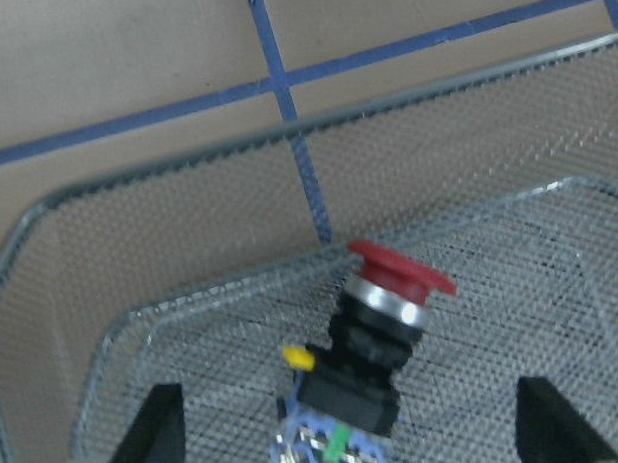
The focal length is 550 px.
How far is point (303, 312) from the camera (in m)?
0.342
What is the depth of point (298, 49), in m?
0.371
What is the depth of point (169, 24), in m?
0.367
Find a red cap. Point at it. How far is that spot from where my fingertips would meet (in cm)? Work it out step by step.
Where the fingertips would meet: at (346, 393), depth ≈ 16.0 cm
Red cap: at (389, 269), depth ≈ 28.7 cm
Forward = object depth - fingertip depth = 28.7 - 16.0 = 12.7 cm
Right of the fingertips ≈ 3.2 cm
Down from the fingertips ≈ -1.9 cm
Straight-line distance = √(forward² + right² + down²) = √(12.7² + 3.2² + (-1.9)²) = 13.2 cm
